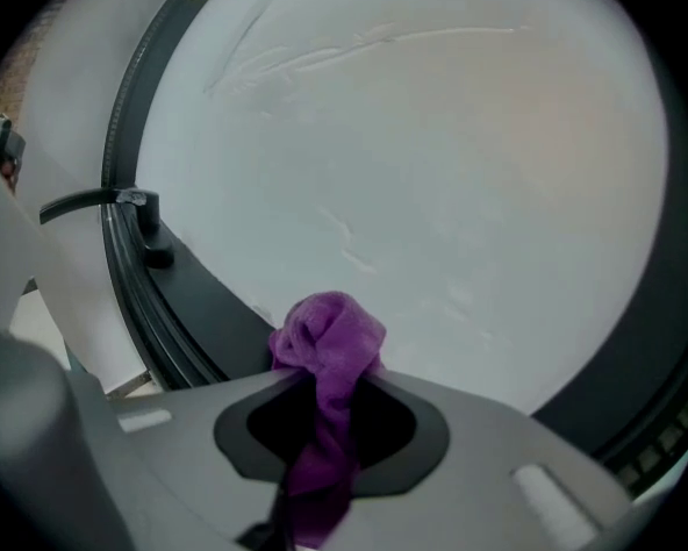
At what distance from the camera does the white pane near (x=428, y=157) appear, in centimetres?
9.0 cm, roughly.
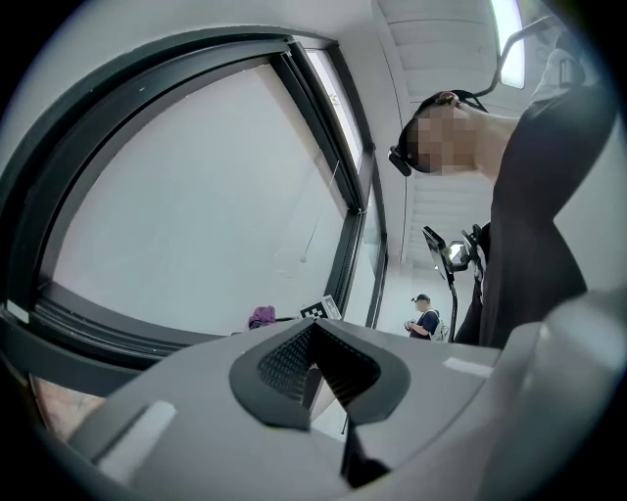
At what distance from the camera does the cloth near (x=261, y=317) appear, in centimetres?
36.3 cm, roughly.
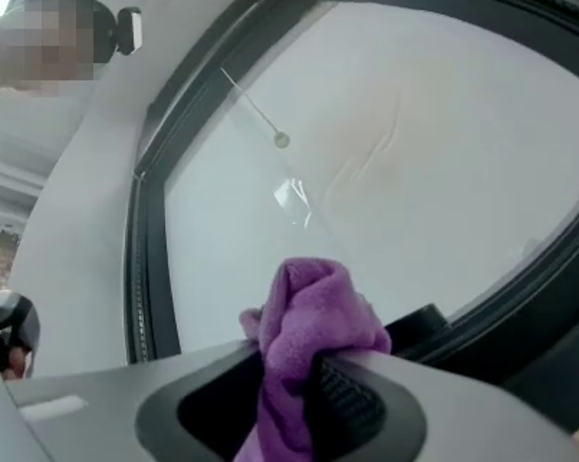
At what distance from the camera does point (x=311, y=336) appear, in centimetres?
8.3 cm, roughly.
